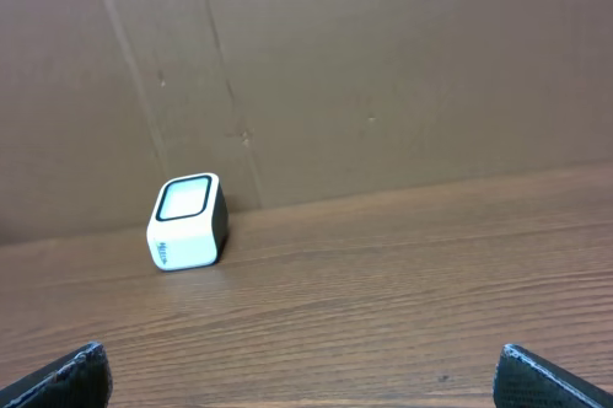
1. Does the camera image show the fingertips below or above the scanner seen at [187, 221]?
Below.
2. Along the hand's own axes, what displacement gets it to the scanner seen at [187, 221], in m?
Left 0.147 m; down 0.143 m; forward 0.390 m.
